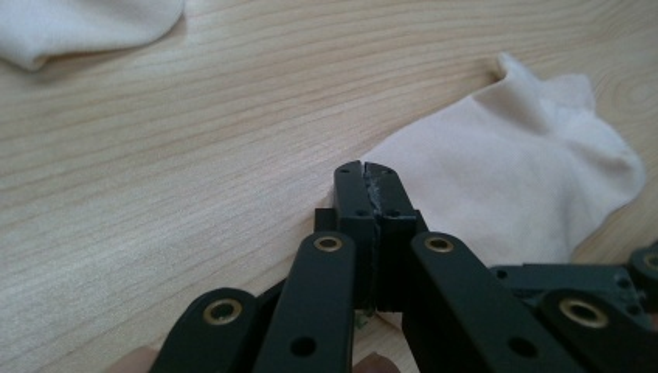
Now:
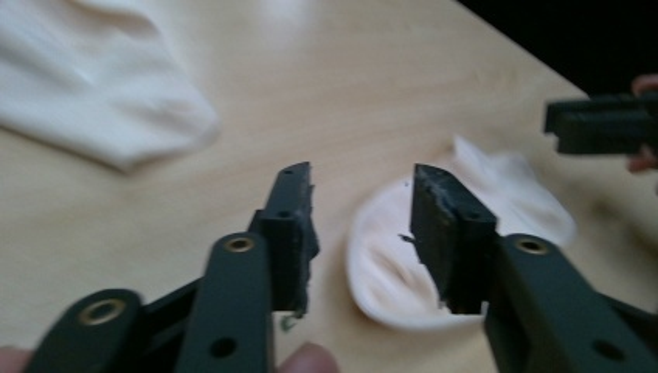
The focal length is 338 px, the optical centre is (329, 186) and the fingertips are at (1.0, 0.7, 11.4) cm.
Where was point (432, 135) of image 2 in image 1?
[482, 48]
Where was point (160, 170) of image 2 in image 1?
[90, 69]
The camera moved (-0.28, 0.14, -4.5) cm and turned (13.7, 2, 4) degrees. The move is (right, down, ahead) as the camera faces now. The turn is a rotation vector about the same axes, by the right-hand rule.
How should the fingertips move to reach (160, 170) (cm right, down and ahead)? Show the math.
Same point in image 1: (90, 69)
Lens distortion: small
With the camera's turn undone = (90, 69) rotated by (-13.7, -2, -4) degrees = (79, 169)
Disparity in x = 79 − 160 = -81 px
Pixels from centre = 79 − 329 = -250 px
Depth = (focal length × move right − pixels from centre × move ahead) / disparity = (338 × (-0.28) − (-250) × (-4.5)) / (-81) = (-94.64 − 1125) / (-81) = -1219.64 / (-81) = 15.1 cm
Right of the camera = (x − centre x) × depth / focal length = (160 − 329) × 15.1 / 338 = -7.6 cm
Down from the camera = (y − centre y) × depth / focal length = (170 − 186) × 15.1 / 338 = -0.7 cm
From the fingertips = (right, down, depth) − fingertips = (-7.6, -0.7, 15.1) − (1.0, 0.7, 11.4) = (-8.6, -1.4, 3.7) cm
Between the fingers? no
